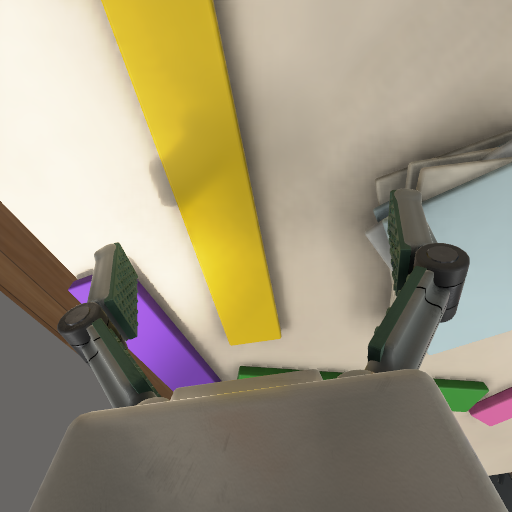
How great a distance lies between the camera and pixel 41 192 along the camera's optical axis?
0.590 ft

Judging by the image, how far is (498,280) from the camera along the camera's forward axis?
0.191 m

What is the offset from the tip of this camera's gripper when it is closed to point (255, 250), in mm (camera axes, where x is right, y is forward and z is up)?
(1, 37, -7)

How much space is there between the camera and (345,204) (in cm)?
19.0

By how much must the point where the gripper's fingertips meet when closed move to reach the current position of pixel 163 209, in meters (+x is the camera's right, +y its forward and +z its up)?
(-0.058, 0.030, 0.019)

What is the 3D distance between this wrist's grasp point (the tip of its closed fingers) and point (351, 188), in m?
0.072

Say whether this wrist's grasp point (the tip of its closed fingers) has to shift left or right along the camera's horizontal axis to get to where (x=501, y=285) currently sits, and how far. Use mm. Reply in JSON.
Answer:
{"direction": "right", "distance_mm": 161}

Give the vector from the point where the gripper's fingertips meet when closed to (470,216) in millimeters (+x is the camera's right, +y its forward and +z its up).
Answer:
(119, 5, 11)

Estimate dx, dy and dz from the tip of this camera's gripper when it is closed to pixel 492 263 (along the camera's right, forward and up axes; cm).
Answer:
(14.7, 2.5, -1.5)

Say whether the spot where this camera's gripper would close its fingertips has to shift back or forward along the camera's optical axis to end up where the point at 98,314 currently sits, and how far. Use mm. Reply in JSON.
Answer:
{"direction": "back", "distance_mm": 47}

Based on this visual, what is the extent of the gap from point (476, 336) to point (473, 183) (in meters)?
0.132

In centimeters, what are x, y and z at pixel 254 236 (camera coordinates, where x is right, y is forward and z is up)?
(-0.1, 18.9, 1.2)

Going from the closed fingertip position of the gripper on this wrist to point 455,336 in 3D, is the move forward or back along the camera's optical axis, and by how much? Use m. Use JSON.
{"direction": "forward", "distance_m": 0.065}

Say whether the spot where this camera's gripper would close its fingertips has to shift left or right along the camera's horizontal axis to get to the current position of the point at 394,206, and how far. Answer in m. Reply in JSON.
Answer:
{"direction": "right", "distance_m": 0.063}

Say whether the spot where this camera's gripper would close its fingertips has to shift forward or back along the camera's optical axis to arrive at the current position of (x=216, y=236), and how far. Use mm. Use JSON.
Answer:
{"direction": "forward", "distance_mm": 30}

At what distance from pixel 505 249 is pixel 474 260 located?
1.7cm

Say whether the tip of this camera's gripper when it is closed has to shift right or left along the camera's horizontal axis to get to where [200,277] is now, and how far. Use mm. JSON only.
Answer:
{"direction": "left", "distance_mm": 40}

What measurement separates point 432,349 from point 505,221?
0.372 feet

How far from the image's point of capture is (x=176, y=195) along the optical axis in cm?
17.1

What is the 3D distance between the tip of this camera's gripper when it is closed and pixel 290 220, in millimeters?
46
